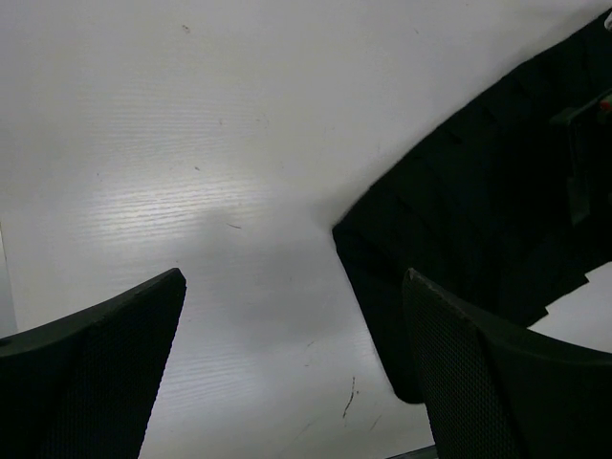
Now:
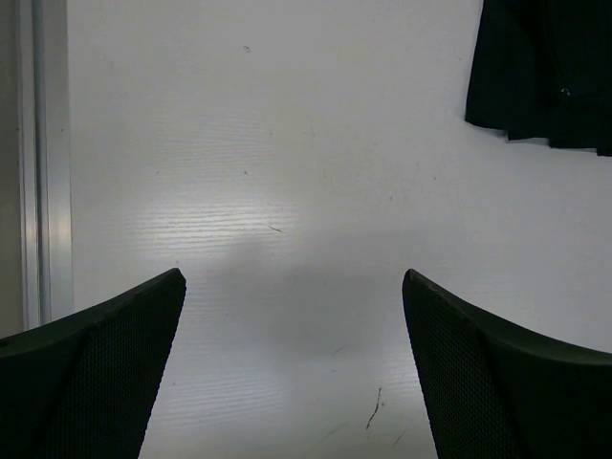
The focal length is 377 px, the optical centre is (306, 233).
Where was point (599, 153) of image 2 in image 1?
hidden
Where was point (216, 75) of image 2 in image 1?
[154, 60]
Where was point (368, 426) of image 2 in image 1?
[344, 416]
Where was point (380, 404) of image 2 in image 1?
[354, 393]
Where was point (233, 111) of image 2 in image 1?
[177, 101]
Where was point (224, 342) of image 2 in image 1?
[189, 349]
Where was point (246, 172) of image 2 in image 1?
[197, 168]
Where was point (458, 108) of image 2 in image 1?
[417, 86]
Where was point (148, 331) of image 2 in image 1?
on the gripper
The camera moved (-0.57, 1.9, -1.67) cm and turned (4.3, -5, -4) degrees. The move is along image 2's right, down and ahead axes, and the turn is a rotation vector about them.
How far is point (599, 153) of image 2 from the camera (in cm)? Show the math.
In image 1: hidden, so can't triangulate
Depth ≈ 39.8 cm
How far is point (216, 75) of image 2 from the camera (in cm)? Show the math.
In image 1: (154, 60)
Lens distortion: small
With the camera's turn undone = (154, 60) rotated by (-4.3, 5, 4) degrees = (206, 89)
Disparity in y = 89 − 75 = 14 px
Pixels from centre = 89 − 233 = -144 px
Depth = (focal length × move down − pixels from centre × move ahead) / disparity = (377 × 1.9 − (-144) × (-1.67)) / 14 = (716.3 − 240.48) / 14 = 475.82 / 14 = 34.0 cm
